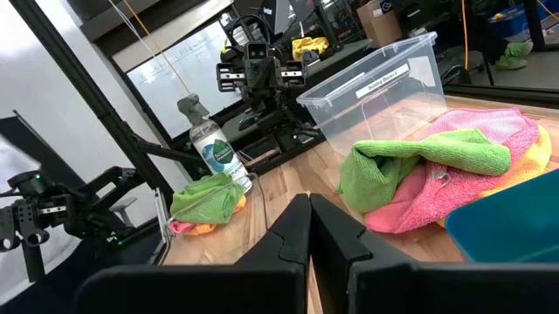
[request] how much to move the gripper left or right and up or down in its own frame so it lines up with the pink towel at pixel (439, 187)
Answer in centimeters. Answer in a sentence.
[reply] To center the pink towel at pixel (439, 187) on the tool axis, the gripper moves 15.7 cm to the right and 8.2 cm down.
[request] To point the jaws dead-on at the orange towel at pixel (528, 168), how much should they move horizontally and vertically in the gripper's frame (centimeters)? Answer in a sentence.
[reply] To center the orange towel at pixel (528, 168) on the tool axis, the gripper moves 24.7 cm to the right and 5.9 cm down.
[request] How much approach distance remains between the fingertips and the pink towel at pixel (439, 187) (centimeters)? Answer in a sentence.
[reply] For the fingertips to be even with the pink towel at pixel (439, 187), the arm must advance 17.9 cm.
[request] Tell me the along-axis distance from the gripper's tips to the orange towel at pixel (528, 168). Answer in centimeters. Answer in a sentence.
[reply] The axial distance from the jaws to the orange towel at pixel (528, 168) is 17.9 cm.
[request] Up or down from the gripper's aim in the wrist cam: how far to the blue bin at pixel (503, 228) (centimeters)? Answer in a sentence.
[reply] In the end effector frame, the vertical misalignment between the approach axis and the blue bin at pixel (503, 228) is 6.4 cm down.
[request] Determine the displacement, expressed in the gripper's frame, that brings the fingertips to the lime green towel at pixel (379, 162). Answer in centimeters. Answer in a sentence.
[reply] In gripper coordinates, the offset from the fingertips to the lime green towel at pixel (379, 162) is 10.5 cm to the right, 7.1 cm down and 22.7 cm forward.
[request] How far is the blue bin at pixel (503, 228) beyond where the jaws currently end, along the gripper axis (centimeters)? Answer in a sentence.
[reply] Depth-wise, along the approach, the blue bin at pixel (503, 228) lies in front of the fingers by 7.8 cm.
